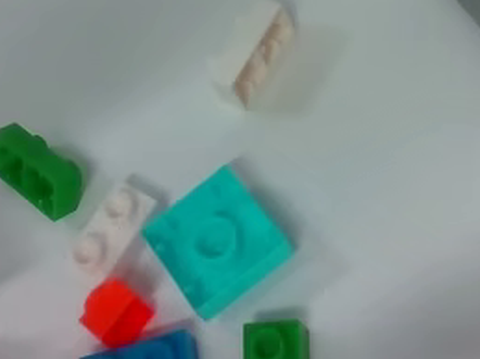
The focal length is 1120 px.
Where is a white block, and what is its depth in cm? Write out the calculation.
Pixel: (262, 37)
Opposite edges: (222, 96), (280, 6)
Size in the image = √((280 − 222)² + (96 − 6)²) = 107 px
Physical size ≈ 3.3 cm
Depth = focal length × physical size / size in the image = 1120 × 3.3 / 107 = 34.5 cm
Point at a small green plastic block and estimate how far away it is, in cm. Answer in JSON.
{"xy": [43, 176], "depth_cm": 34.3}
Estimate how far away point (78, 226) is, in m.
0.341
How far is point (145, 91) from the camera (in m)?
0.357
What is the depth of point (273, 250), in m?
0.304
